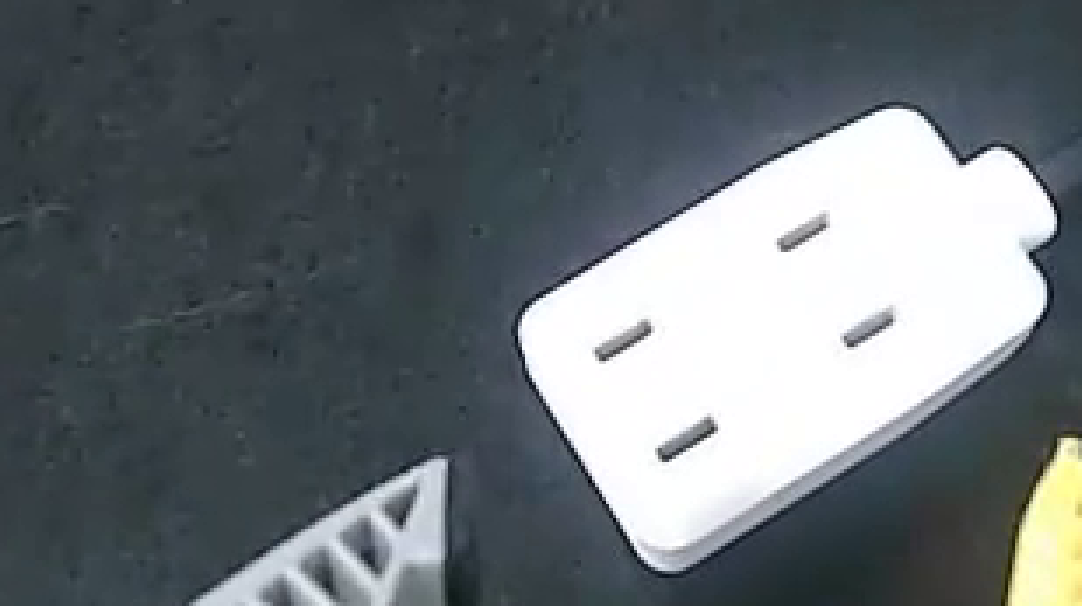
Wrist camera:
how big is the corded white block at pixel column 786, row 324 lengthwise
Use centimeters. Roughly is fine. Write numbers in words.
Six centimetres.
Width of the corded white block at pixel column 786, row 324 please. Use centimeters. Roughly is fine. Write numbers in words.
Three centimetres.
How much distance separates the camera from the corded white block at pixel column 786, row 324, in centimeters? Roughly is fine. Write numbers in words.
Sixteen centimetres.
